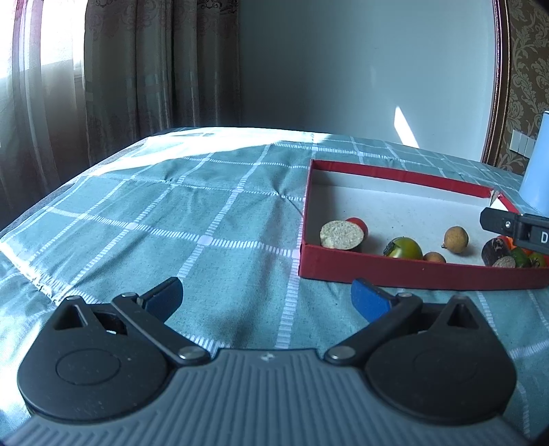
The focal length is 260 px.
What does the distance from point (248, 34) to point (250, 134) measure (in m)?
0.85

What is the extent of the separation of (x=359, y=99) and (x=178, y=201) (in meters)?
0.99

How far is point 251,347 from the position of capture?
142 mm

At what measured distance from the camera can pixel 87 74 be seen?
20.57 inches

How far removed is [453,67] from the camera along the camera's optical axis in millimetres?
702

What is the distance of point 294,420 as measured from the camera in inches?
1.53

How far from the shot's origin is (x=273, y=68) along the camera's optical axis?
1076 millimetres

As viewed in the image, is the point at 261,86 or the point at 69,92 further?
the point at 261,86

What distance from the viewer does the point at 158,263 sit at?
0.20 meters

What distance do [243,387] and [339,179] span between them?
313mm

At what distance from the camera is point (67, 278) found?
0.17m

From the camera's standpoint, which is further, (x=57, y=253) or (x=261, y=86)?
(x=261, y=86)

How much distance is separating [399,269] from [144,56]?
35.45 inches

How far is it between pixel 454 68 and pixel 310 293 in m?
1.13

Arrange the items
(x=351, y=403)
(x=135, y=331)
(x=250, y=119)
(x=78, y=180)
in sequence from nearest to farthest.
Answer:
(x=351, y=403), (x=135, y=331), (x=78, y=180), (x=250, y=119)

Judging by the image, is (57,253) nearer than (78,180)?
Yes

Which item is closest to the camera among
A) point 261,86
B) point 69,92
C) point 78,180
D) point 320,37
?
point 78,180

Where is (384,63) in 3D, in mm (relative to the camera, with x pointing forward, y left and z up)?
(850, -496, 651)

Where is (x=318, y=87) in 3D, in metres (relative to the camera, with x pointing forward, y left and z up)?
(1.035, -0.234, 0.587)

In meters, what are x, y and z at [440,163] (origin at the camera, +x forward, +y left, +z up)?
(0.478, -0.395, 0.125)

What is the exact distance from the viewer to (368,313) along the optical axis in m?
0.11

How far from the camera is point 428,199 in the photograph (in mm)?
307

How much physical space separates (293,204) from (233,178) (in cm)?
10.1
